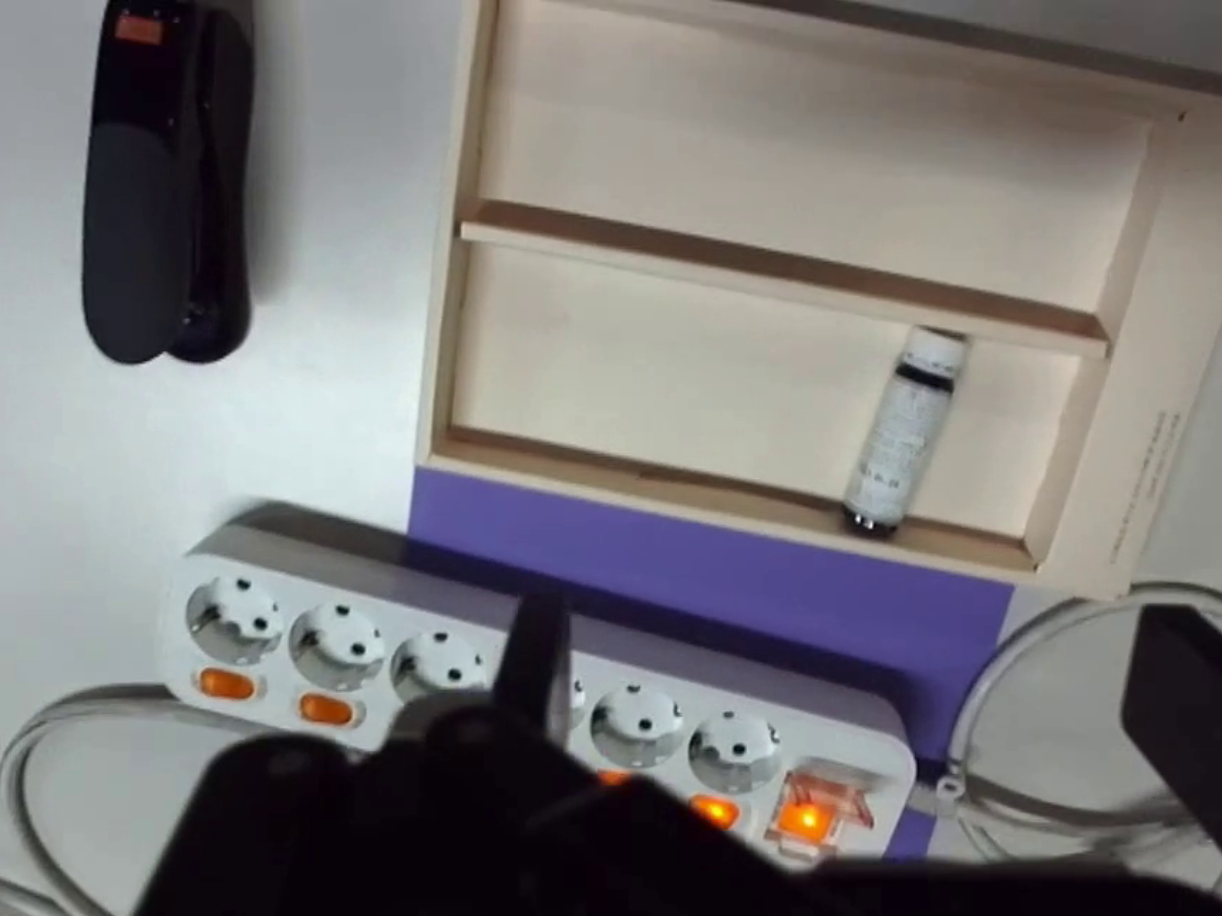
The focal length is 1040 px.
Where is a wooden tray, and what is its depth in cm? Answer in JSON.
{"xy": [764, 182], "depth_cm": 39.3}
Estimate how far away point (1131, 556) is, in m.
0.410
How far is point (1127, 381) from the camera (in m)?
0.390
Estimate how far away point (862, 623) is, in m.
0.457
